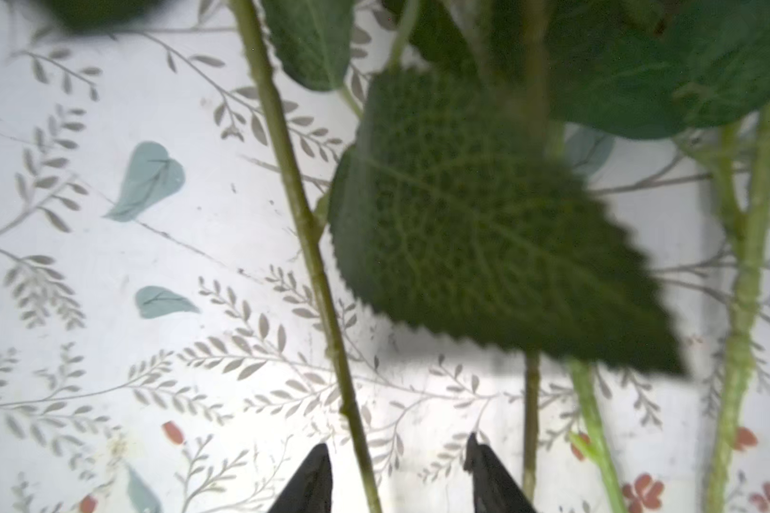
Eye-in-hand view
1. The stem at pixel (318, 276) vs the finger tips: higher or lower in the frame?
higher
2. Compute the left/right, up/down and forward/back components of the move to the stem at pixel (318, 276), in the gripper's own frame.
3.1 cm to the left, 4.0 cm up, 3.6 cm forward
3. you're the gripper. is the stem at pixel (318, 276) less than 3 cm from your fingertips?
nope
